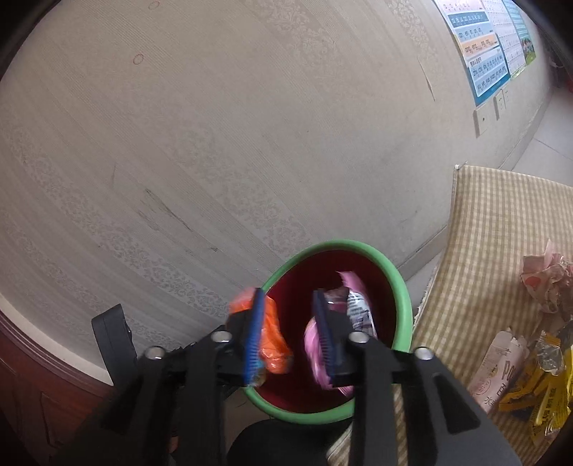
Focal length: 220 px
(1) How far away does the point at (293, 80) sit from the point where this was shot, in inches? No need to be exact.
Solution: 11 inches
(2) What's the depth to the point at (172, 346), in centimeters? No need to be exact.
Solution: 60 centimeters
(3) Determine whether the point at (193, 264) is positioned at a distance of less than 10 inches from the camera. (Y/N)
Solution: N
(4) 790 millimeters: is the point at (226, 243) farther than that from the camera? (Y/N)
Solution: N
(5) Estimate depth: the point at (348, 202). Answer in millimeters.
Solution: 446 millimeters
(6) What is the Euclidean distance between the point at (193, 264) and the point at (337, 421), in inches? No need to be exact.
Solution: 16 inches
